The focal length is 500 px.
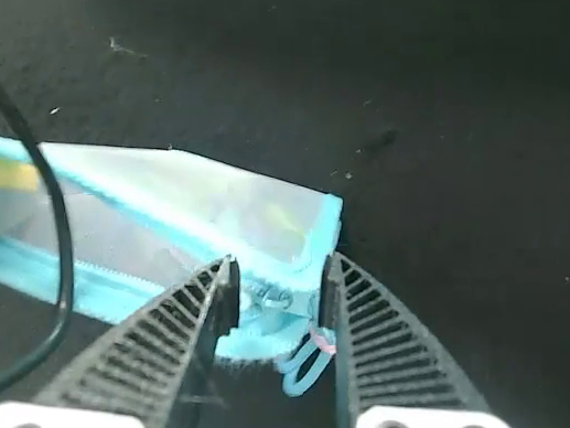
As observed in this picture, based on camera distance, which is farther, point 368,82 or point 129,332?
point 368,82

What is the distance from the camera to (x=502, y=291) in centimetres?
29.0

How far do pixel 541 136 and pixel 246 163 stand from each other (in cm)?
18.9

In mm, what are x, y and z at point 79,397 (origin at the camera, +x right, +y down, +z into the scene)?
(-34, 31, 84)

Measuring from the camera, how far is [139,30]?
36.8 centimetres

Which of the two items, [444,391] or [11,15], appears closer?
[444,391]

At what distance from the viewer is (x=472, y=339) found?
11.20 inches

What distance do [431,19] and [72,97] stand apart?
0.860 ft

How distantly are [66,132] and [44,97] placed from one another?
3.6 cm

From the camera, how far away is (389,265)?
0.300m

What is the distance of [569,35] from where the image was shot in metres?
0.328

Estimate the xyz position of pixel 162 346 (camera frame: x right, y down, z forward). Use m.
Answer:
(-0.024, 0.026, 0.099)

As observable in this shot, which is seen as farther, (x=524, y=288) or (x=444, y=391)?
(x=524, y=288)

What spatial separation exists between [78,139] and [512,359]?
0.308m

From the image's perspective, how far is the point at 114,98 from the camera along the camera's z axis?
35.4 cm

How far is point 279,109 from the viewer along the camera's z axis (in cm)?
33.7

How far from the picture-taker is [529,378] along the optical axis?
276 millimetres

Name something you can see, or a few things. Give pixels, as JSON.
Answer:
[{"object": "little metal zip slider", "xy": [277, 295]}]
